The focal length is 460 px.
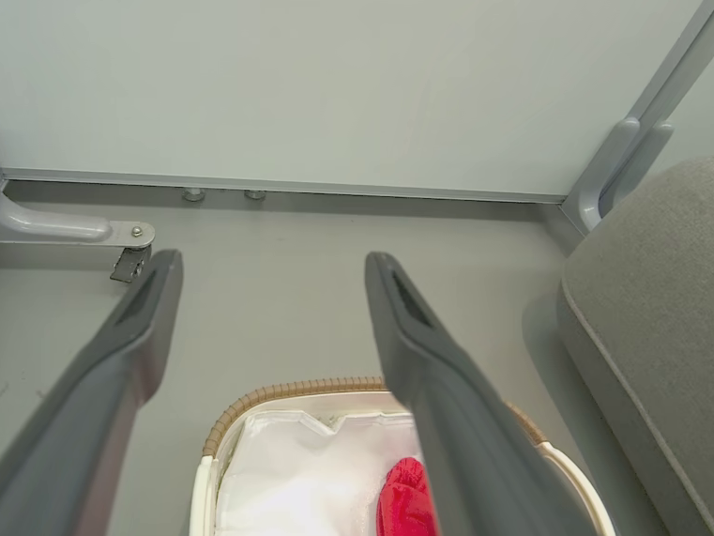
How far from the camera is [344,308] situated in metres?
0.668

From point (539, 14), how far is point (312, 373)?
53.8 cm

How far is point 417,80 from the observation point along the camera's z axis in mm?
638

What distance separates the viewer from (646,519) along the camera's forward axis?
22.91 inches

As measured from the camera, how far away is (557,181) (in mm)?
852

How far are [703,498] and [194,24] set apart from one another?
70.4 centimetres

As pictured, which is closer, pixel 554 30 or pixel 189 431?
pixel 189 431

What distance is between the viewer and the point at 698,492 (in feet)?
1.577

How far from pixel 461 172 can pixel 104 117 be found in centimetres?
55.0

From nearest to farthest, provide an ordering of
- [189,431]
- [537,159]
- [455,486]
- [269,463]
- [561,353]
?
[455,486], [269,463], [189,431], [561,353], [537,159]

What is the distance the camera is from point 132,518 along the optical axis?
417 mm

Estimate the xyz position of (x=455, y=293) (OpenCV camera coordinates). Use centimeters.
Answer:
(14.6, 3.8, 74.9)

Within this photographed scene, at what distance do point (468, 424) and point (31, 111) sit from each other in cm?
66.0

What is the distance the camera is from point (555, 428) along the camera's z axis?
2.072 ft

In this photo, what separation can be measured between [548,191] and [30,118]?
0.826 meters

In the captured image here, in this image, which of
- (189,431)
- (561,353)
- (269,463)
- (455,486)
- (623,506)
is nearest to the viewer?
(455,486)

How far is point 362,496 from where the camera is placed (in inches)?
17.72

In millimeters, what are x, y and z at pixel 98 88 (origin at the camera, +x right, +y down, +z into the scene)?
(-325, -229, 520)

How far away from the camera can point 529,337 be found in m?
0.727

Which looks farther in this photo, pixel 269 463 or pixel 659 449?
pixel 659 449

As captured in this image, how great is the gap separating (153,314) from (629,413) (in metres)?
0.592

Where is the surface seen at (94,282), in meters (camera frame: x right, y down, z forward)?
(-0.357, 0.021, 0.574)

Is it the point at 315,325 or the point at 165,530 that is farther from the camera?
the point at 315,325
